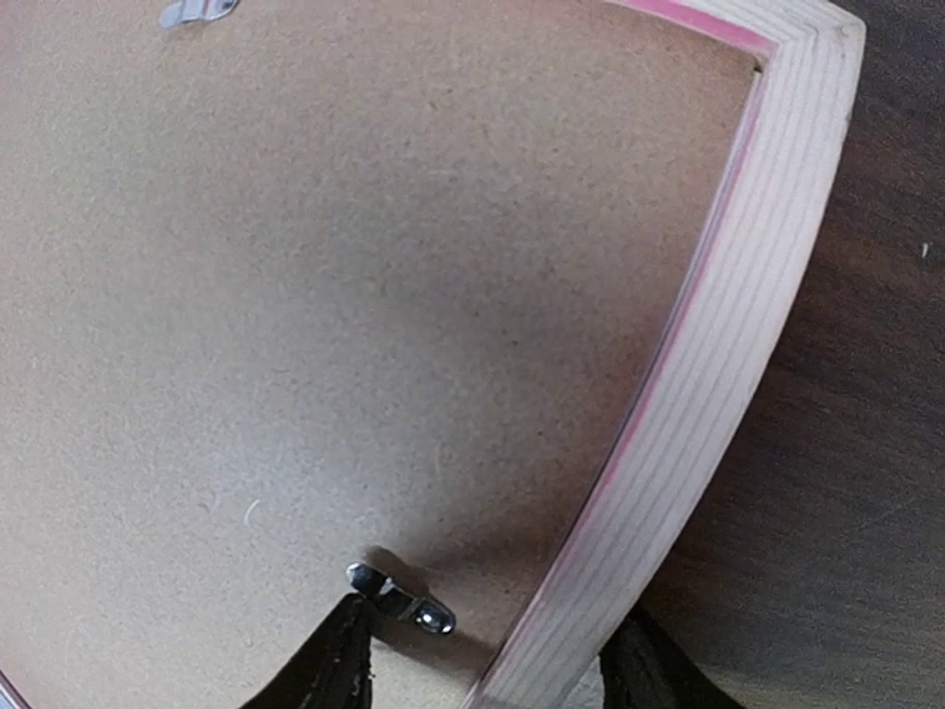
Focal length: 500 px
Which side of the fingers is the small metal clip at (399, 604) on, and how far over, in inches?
left by 0.7

